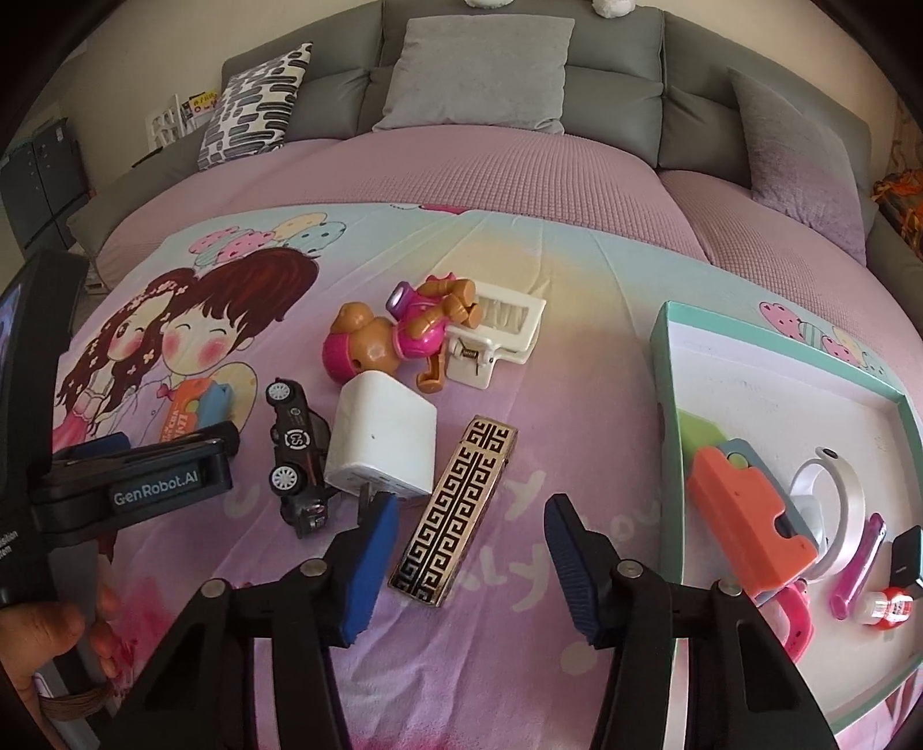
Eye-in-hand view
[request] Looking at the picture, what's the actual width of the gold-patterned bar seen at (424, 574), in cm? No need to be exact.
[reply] 2cm.
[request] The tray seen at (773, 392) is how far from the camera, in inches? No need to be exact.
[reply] 6in.
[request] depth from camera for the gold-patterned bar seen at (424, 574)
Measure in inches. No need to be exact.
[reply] 5in.
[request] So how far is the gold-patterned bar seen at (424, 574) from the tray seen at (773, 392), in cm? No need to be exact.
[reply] 23cm.
